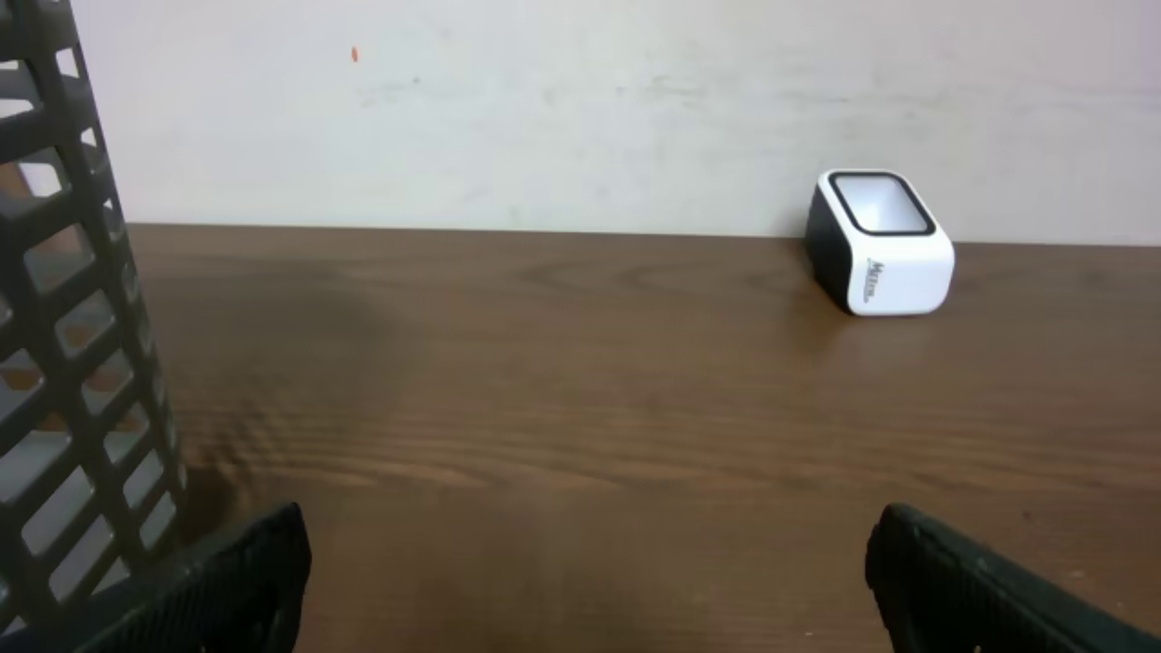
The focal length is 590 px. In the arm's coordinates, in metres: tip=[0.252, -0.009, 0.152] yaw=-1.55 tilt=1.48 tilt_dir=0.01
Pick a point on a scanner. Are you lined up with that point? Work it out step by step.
Scanner: at (878, 267)
Going straight down, the gripper lands: below the picture
Gap right in the picture ≈ 0.235 m
Gap up in the picture ≈ 0.352 m
Picture right, in the arm's axes = (cos(yaw), sin(yaw)) = (cos(-1.55), sin(-1.55)) = (0.021, -1.000)
Picture up, in the arm's axes = (-sin(yaw), cos(yaw)) = (1.000, 0.021)
Move = gap right · picture right + gap up · picture up = 0.235 · (0.021, -1.000) + 0.352 · (1.000, 0.021) = (0.357, -0.228) m
Goal = tip + move = (0.252, -0.009) + (0.357, -0.228) = (0.609, -0.237) m
Length of the move = √(0.357² + (-0.228)²) = 0.424 m
Lined up (within 0.02 m)? 0.424 ≥ 0.02, so no
